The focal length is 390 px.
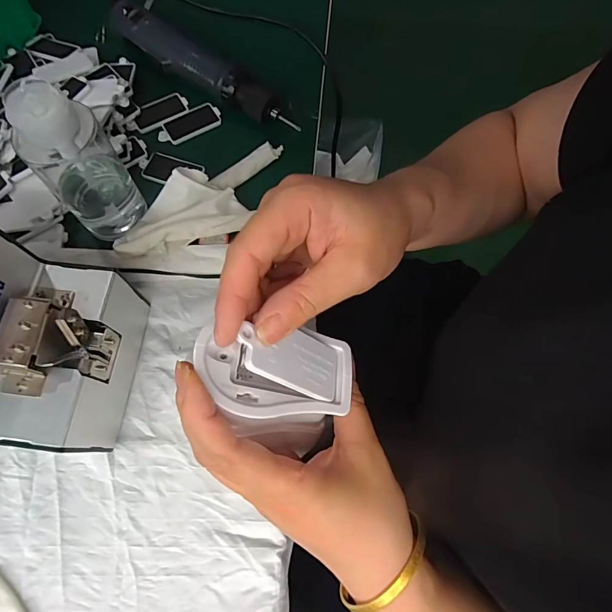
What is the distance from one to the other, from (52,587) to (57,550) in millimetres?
23

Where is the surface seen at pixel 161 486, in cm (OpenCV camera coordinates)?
(-11.4, 14.2, 30.1)

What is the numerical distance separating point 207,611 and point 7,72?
0.547 metres

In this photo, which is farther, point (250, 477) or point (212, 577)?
point (212, 577)

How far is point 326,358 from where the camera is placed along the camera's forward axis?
22.4cm

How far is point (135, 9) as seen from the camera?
0.427 metres

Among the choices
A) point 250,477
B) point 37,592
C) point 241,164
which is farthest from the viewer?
point 241,164

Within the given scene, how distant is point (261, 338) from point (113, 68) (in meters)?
0.414

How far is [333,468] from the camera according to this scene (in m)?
0.202

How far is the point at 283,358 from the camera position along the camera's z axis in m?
0.200

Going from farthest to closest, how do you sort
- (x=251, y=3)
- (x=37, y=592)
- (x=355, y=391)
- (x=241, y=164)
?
(x=251, y=3) > (x=241, y=164) > (x=37, y=592) > (x=355, y=391)

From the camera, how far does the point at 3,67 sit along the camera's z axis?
0.407 meters

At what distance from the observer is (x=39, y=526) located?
0.286 meters

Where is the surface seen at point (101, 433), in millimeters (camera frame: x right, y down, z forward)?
(-165, 103, 306)

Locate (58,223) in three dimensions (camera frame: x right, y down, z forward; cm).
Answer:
(-24.4, -8.1, 37.2)

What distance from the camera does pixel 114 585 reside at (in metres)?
0.277

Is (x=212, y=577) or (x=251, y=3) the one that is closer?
(x=212, y=577)

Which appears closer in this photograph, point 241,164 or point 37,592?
point 37,592

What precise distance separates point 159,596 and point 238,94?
453mm

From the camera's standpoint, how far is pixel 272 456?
19.0 cm

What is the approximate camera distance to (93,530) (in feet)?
0.939

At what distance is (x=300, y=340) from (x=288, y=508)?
0.083 metres

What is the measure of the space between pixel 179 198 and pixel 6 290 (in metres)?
0.163
